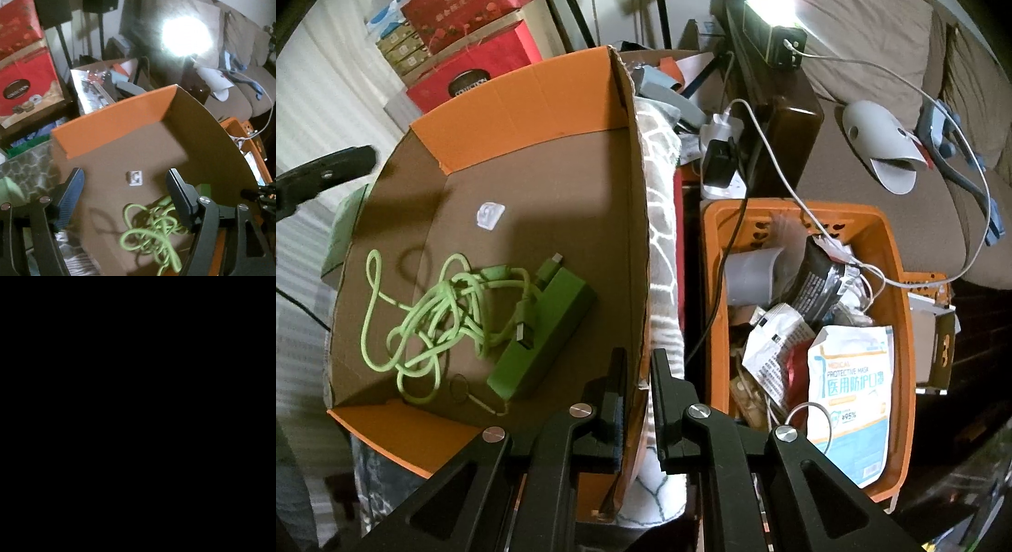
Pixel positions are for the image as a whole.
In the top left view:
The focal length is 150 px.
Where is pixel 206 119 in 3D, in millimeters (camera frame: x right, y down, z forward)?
(127, -32, 248)

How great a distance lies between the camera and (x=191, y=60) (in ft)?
1.45

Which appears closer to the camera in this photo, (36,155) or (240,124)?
(36,155)

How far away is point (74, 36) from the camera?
0.71 m

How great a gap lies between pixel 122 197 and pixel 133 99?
0.544 ft

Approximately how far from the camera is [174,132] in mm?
317

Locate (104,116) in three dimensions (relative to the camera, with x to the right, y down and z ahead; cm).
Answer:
(-5.2, -3.3, 22.0)

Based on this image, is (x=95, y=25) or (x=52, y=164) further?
(x=95, y=25)

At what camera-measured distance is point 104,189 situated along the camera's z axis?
0.24 m

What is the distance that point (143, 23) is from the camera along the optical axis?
2.209 ft

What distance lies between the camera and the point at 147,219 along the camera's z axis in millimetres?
223

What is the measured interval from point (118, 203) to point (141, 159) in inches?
3.73

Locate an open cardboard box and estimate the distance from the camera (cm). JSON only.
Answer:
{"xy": [113, 127], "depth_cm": 25.8}

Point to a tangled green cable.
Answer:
[149, 227]

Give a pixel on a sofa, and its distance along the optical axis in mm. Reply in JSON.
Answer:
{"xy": [243, 99], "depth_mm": 761}

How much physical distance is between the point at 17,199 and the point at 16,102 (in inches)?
17.42

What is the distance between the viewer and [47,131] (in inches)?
24.56

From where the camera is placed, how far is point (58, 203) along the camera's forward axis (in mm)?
67

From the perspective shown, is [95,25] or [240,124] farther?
[95,25]

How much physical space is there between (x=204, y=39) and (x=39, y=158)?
103.4cm
